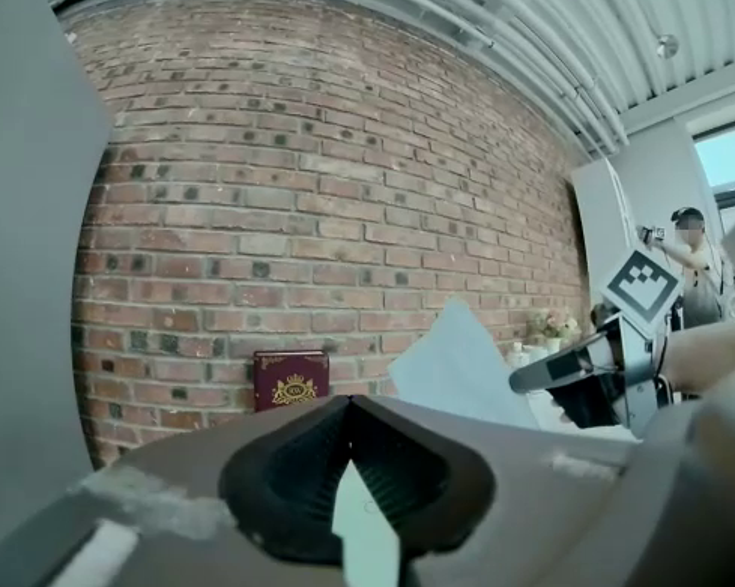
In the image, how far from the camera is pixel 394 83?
64.4 cm

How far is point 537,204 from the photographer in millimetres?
944

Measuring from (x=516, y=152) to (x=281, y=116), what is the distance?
1086mm

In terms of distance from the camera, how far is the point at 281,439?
63 millimetres

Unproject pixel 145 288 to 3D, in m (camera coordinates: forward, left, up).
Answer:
(0.363, 0.486, 0.002)

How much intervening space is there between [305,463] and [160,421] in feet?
1.918

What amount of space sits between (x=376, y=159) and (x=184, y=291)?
0.613m

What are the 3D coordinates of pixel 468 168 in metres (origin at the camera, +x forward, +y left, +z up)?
(0.749, -0.385, 0.456)

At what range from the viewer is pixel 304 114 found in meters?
0.513

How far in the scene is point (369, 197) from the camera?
583 millimetres

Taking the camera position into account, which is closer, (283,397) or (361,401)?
(361,401)

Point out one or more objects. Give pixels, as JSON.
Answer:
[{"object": "green strip", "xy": [370, 559]}, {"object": "sheet", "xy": [460, 364]}]

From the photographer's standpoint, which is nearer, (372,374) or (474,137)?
(372,374)

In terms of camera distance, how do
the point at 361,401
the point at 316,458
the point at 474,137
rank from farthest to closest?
the point at 474,137
the point at 361,401
the point at 316,458

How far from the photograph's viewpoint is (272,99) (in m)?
0.477

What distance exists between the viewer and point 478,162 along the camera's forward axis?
30.69 inches

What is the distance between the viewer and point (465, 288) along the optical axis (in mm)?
707

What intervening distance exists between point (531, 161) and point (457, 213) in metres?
0.765
